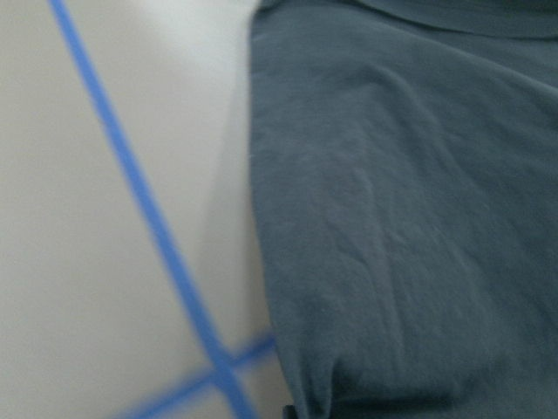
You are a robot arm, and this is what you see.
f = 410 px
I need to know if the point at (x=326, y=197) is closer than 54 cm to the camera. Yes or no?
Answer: yes
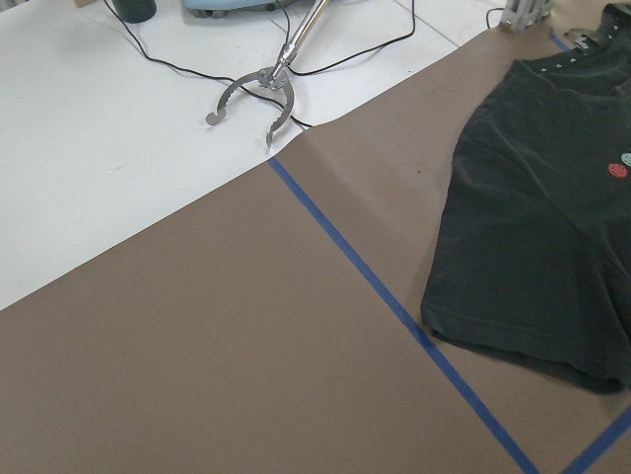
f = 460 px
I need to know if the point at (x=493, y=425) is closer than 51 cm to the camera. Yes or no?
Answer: yes
